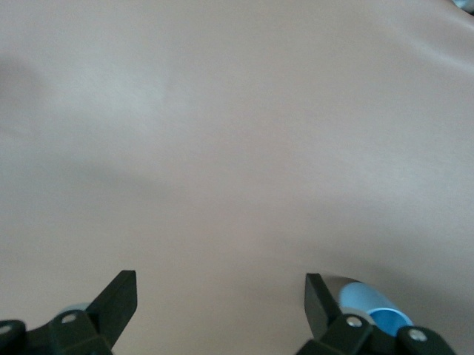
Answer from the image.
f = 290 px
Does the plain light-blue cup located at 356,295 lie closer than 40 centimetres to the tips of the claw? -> Yes
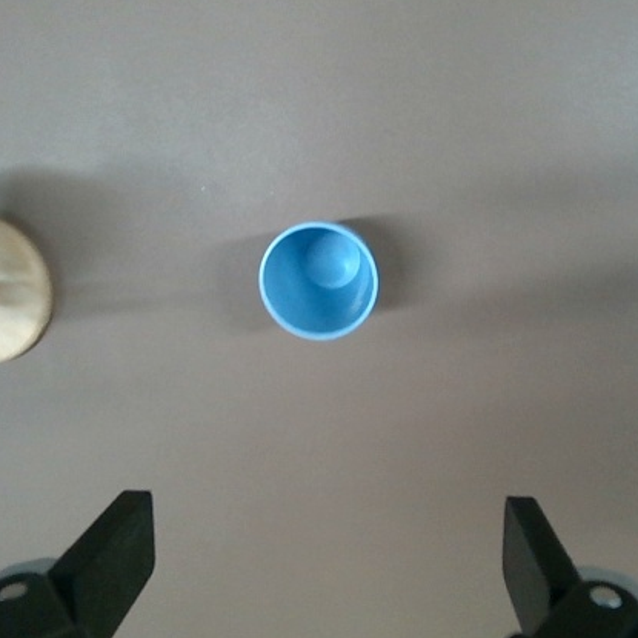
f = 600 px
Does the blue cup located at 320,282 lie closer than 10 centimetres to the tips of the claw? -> No
